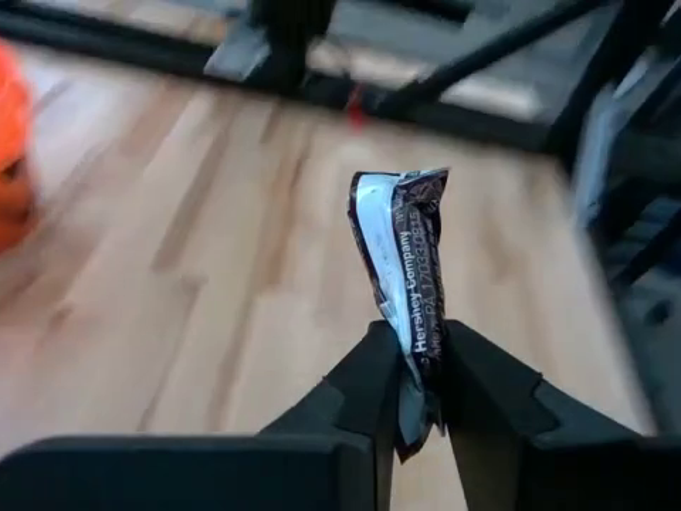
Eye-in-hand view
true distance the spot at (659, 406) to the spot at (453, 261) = 20.8 centimetres
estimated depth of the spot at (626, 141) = 61.2 centimetres
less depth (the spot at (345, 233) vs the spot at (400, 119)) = The spot at (345, 233)
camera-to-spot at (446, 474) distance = 29.7 centimetres
